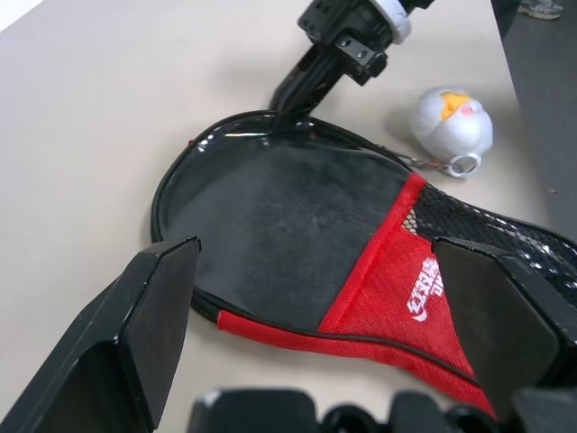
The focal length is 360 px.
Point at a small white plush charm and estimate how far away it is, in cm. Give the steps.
Location: (452, 125)
Edges: (424, 93), (481, 159)
Size in the image = √((481 − 424)² + (159 − 93)²) = 87 px
Physical size ≈ 6.3 cm
Distance from the camera = focal length × physical size / size in the image = 360 × 6.3 / 87 = 26.1 cm
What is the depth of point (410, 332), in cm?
18.0
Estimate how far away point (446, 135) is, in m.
0.254
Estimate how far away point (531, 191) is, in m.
0.248
